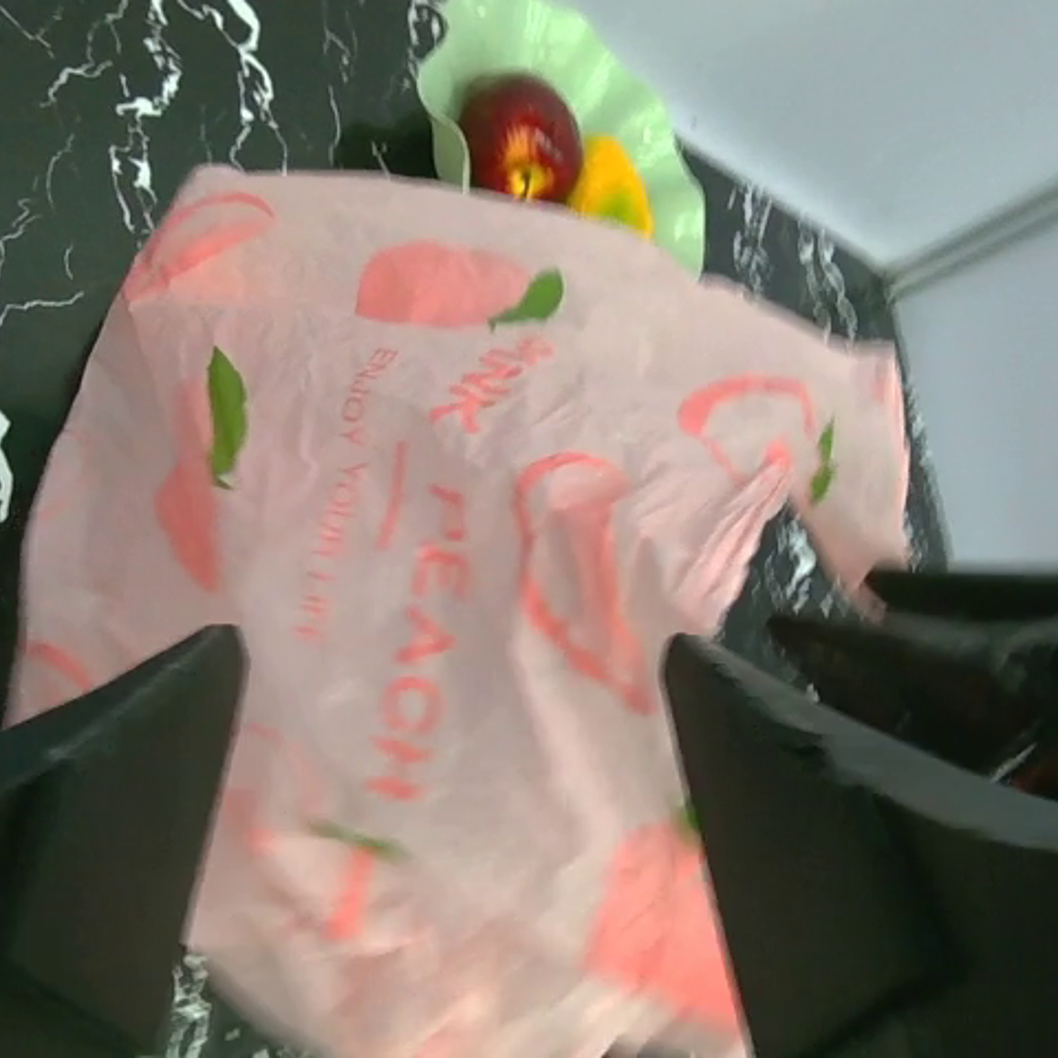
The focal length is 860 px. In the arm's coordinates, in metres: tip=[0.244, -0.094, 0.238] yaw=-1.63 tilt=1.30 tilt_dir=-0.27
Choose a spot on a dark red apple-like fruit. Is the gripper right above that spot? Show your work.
Dark red apple-like fruit: at (516, 122)
Going straight down, the gripper lands at: (94, 759)
Error right in the picture ≈ 0.153 m
Error up in the picture ≈ 0.354 m
Picture right, in the arm's axes = (cos(yaw), sin(yaw)) = (cos(-1.63), sin(-1.63)) = (-0.059, -0.998)
Picture up, in the arm's axes = (-sin(yaw), cos(yaw)) = (0.998, -0.059)
Move = error right × picture right + error up × picture up = 0.153 × (-0.059, -0.998) + 0.354 × (0.998, -0.059) = (0.344, -0.174) m
New position = tip + move = (0.244, -0.094) + (0.344, -0.174) = (0.588, -0.268) m
Length of the move = √(0.344² + (-0.174)²) = 0.386 m
Lined up (within 0.02 m)? 0.386 ≥ 0.02, so no
